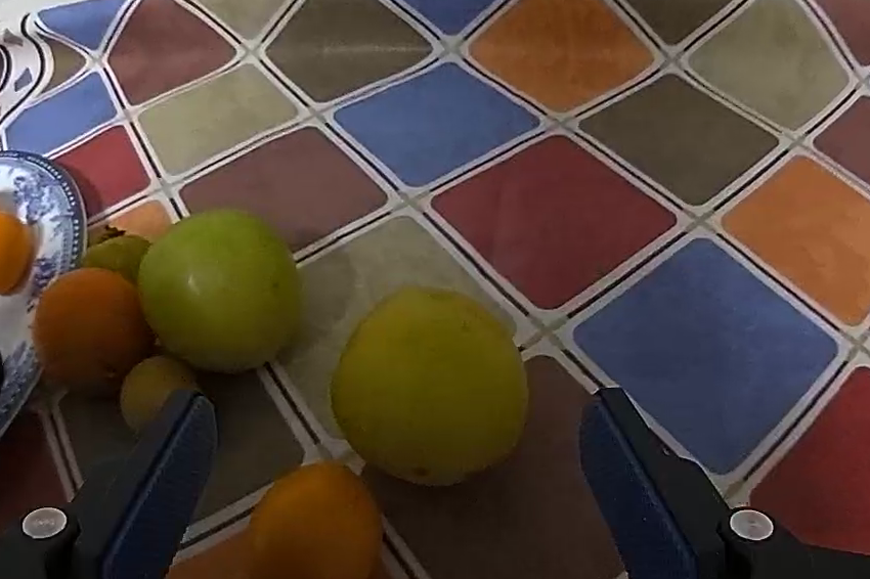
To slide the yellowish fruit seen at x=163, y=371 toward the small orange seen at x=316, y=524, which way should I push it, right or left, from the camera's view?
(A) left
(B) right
B
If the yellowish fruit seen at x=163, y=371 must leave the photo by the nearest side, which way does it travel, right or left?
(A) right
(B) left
B
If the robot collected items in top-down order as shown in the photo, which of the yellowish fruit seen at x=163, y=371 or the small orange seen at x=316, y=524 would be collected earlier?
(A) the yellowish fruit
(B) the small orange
A
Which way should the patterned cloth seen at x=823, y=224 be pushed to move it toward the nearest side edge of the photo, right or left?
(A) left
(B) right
B
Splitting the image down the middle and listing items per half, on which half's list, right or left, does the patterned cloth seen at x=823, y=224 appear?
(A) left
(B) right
B
